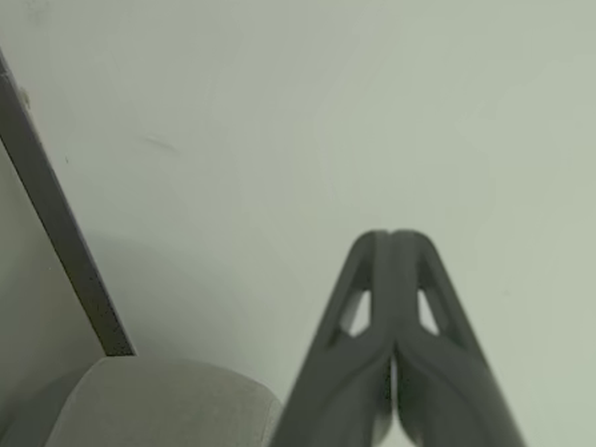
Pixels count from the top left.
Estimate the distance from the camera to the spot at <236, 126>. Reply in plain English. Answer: It's about 53.5 centimetres away.
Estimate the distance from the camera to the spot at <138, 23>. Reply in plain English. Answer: It's about 50.1 centimetres away.
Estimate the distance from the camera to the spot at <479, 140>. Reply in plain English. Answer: It's about 48.1 centimetres away.
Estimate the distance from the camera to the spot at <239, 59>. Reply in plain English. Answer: It's about 49.8 centimetres away.
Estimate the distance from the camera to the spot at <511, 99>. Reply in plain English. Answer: It's about 45.1 centimetres away.
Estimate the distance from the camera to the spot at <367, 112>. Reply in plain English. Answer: It's about 49.6 centimetres away.
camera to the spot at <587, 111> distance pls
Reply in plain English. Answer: Looks like 43.2 centimetres.
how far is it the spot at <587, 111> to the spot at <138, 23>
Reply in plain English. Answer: Looks like 33.7 centimetres.
